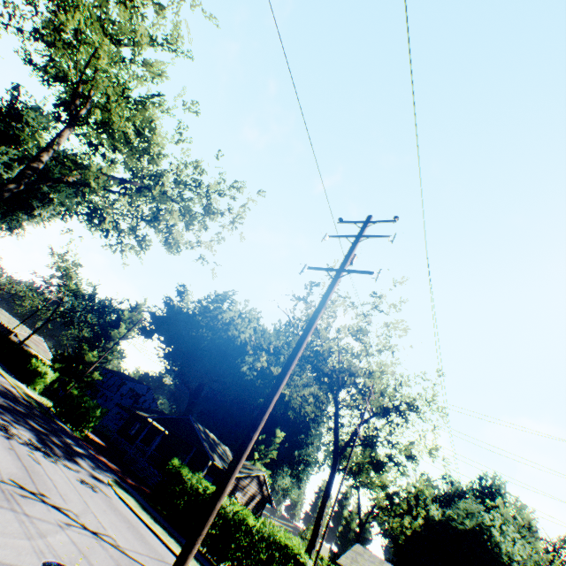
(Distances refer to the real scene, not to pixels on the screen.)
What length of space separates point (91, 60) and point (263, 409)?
17546 mm

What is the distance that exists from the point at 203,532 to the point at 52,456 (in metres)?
16.5

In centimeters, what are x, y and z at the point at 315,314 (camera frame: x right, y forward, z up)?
(82, 723, -80)

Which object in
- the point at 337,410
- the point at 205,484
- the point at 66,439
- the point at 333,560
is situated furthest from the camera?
the point at 333,560

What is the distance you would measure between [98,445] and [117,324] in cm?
2171

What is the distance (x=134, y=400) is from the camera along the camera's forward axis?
197 feet

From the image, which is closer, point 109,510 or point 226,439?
point 109,510

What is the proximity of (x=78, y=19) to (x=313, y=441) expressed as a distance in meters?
67.2

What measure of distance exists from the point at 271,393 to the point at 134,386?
65.2m

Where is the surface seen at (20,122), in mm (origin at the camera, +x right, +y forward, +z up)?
(-34949, 37719, 21394)

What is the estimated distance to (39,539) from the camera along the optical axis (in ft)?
25.2

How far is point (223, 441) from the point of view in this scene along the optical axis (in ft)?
180

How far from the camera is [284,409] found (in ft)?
190

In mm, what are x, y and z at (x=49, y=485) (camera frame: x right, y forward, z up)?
(-9518, 11516, -8223)

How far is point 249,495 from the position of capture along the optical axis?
33.2 meters

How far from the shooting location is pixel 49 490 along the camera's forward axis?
1104 centimetres

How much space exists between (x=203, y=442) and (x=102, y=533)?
19.0 metres

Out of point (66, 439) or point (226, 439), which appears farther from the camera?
point (226, 439)

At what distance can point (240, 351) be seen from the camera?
55.2m

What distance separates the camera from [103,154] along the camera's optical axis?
68.3 ft

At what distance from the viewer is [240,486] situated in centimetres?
3147

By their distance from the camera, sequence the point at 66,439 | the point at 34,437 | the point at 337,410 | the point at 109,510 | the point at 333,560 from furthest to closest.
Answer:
the point at 333,560 > the point at 337,410 > the point at 66,439 > the point at 34,437 > the point at 109,510

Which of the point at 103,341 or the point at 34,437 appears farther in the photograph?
the point at 103,341
